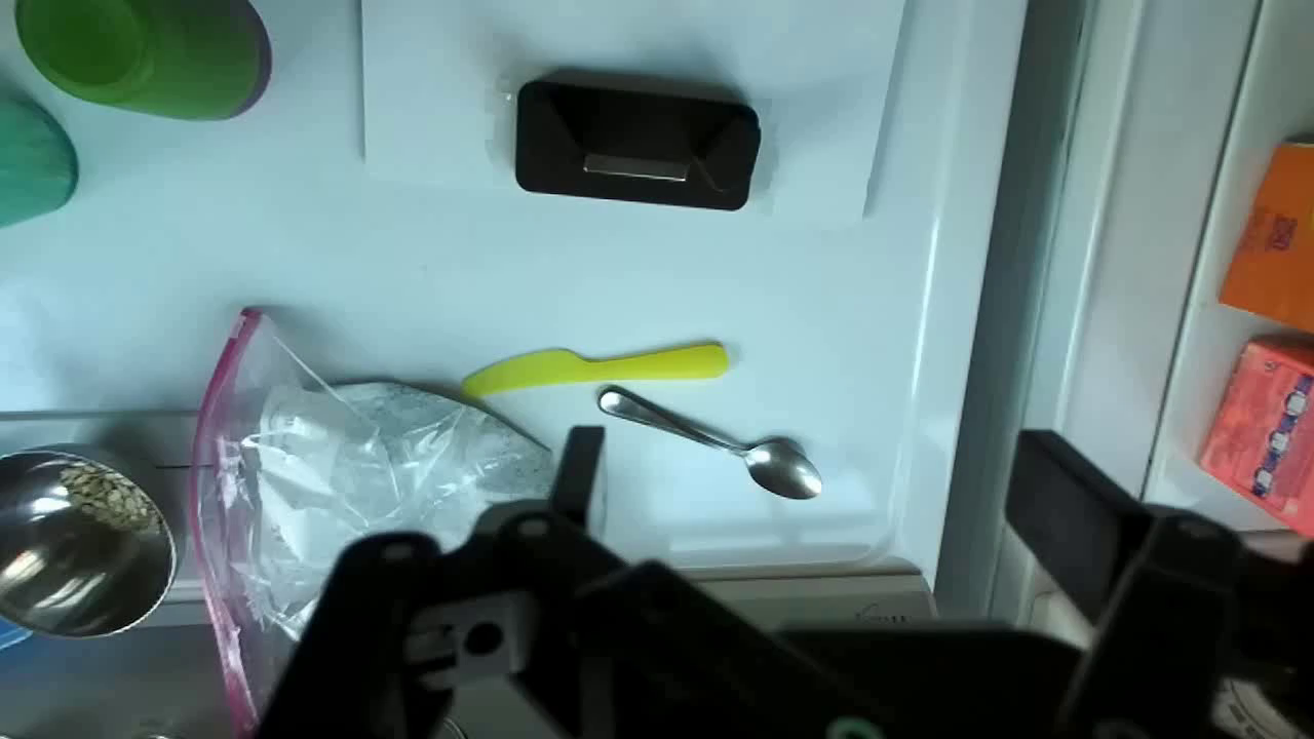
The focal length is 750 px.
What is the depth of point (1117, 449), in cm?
53.9
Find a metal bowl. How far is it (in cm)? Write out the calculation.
Position in the image: (88, 550)
Edges: (90, 446), (90, 636)
Size in pixels = 636 − 446 = 190 px
Actual size ≈ 11.6 cm
Depth = focal length × actual size / size in pixels = 750 × 11.6 / 190 = 45.8 cm
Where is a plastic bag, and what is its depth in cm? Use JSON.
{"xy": [331, 465], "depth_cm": 43.5}
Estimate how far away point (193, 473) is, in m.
0.456
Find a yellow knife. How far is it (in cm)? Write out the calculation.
Position in the image: (691, 362)
Edges: (467, 377), (727, 356)
Size in pixels = √((727 − 467)² + (377 − 356)²) = 261 px
Actual size ≈ 16.9 cm
Depth = focal length × actual size / size in pixels = 750 × 16.9 / 261 = 48.6 cm
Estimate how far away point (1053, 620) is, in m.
0.584
